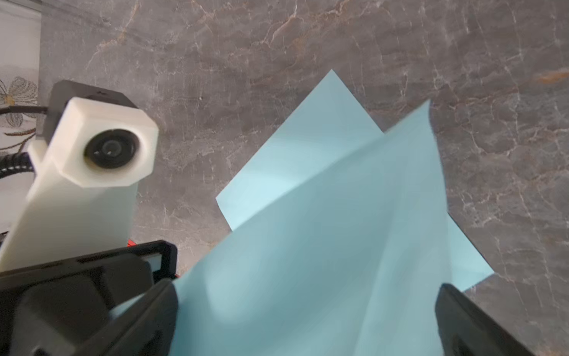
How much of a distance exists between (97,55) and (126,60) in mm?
94

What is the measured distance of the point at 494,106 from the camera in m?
0.163

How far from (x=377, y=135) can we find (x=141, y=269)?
181mm

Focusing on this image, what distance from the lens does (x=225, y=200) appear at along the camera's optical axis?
0.305 m

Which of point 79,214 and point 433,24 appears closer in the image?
point 79,214

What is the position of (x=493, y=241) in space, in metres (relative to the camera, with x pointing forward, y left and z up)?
(0.172, -0.144, -0.040)

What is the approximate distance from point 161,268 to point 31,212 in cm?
7.9

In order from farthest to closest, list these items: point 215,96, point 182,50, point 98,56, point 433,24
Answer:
point 98,56
point 182,50
point 215,96
point 433,24

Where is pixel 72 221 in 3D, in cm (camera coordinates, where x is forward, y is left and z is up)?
(13.3, 10.0, -1.8)

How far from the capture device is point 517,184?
162 millimetres

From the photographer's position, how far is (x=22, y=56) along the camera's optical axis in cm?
58.5

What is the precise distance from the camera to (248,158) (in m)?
0.282

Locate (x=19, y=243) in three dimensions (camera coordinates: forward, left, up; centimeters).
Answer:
(12.6, 11.7, -2.6)

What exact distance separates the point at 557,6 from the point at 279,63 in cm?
20.8

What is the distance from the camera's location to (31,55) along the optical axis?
594 millimetres

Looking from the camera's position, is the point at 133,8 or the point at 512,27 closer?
the point at 512,27

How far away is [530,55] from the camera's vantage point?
0.494ft

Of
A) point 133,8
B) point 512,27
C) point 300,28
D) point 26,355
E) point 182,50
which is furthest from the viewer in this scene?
point 133,8

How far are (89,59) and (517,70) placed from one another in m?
0.597

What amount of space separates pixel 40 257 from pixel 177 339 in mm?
82

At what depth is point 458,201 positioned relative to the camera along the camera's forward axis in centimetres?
18.1

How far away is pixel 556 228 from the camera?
154mm

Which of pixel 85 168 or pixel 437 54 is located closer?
pixel 85 168
